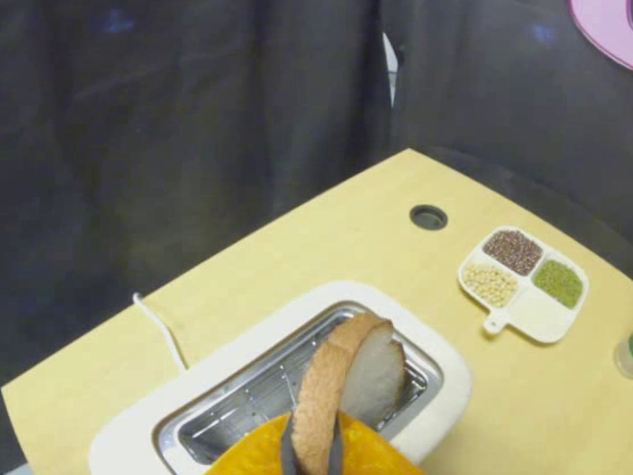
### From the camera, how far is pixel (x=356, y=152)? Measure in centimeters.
Estimated at 78.7 cm.

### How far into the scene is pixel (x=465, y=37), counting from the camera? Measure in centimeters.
Estimated at 49.4 cm.

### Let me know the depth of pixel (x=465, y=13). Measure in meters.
It's 0.460 m away.

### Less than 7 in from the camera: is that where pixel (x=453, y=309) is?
no

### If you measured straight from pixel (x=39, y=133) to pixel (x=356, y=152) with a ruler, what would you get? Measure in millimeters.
About 616 mm apart.

